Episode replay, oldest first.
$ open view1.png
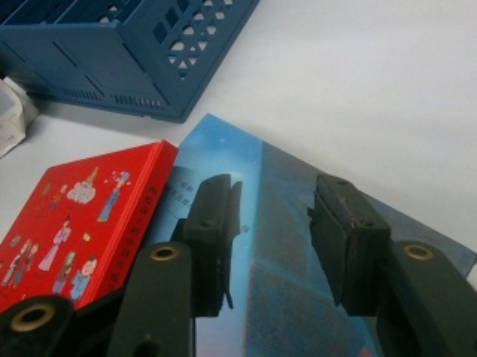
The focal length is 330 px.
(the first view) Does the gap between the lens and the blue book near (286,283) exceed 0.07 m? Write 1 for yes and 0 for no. 1
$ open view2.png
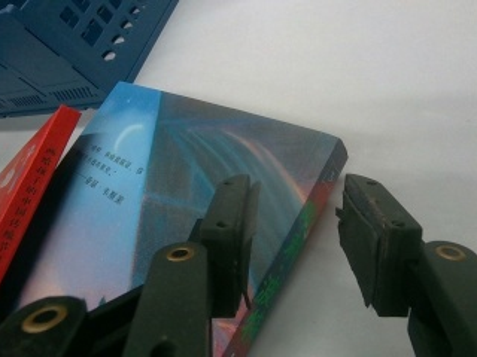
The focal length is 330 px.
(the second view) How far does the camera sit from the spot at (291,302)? 0.138 m.
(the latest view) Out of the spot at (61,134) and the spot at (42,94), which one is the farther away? The spot at (42,94).
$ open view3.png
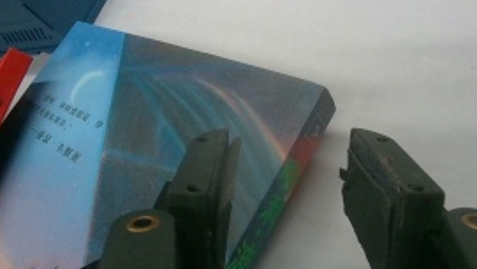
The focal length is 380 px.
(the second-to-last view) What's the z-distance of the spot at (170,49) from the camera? 0.296 m.
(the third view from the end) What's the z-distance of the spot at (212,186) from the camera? 0.095 m.
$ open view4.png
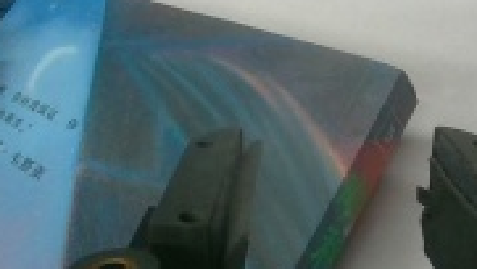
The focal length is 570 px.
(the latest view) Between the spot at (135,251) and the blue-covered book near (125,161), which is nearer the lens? The spot at (135,251).
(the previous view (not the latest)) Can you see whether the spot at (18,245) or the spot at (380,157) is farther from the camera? The spot at (18,245).
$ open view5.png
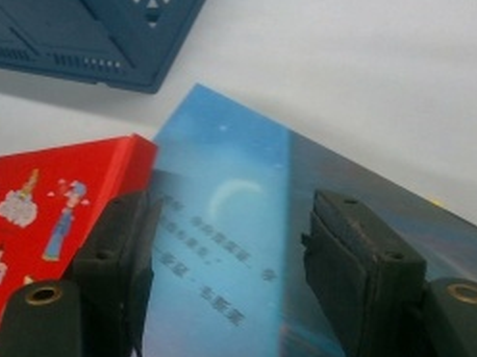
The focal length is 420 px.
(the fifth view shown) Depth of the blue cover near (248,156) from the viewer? 0.161 m.
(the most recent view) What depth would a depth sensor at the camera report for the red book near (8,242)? 0.172 m.
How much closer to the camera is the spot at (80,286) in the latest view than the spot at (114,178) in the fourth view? 0.098 m.
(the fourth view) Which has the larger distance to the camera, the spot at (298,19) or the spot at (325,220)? The spot at (298,19).
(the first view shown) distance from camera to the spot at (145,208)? 0.173 m.
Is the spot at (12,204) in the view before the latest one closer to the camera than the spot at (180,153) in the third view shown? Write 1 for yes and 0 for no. 0
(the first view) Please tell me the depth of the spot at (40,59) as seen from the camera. 0.292 m.
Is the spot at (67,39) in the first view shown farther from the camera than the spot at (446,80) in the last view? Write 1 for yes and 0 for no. 1
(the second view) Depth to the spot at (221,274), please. 0.072 m.
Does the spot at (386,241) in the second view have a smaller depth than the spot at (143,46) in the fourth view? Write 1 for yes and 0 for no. 1
